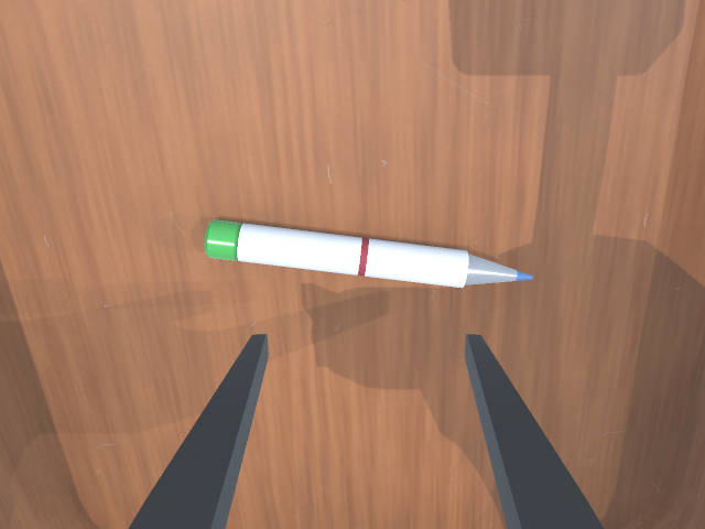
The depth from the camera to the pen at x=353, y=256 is 16.6 cm.
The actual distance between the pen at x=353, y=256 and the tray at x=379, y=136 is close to 3.2 cm.
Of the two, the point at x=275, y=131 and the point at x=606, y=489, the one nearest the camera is the point at x=275, y=131.
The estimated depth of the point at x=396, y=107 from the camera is 15.9 cm.
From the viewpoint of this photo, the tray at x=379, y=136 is 16.2 cm away.
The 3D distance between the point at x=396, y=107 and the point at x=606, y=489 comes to 14.8 cm.
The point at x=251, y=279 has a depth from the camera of 18.2 cm.
